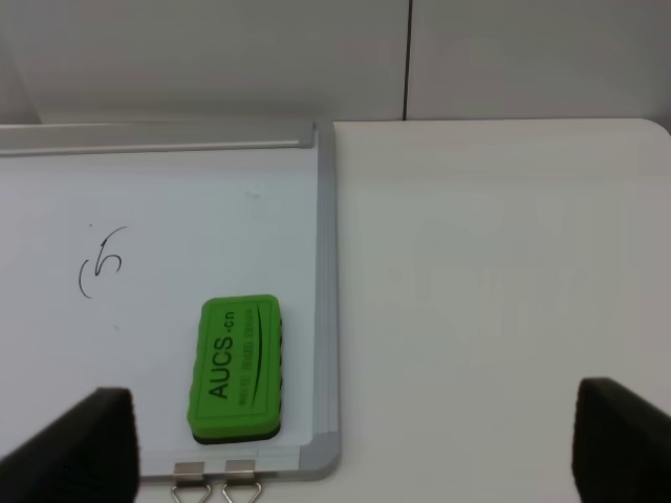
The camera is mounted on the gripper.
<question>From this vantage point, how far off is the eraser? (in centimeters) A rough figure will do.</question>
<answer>Somewhere near 42 centimeters.</answer>
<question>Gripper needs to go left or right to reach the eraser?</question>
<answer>Left, no doubt.</answer>
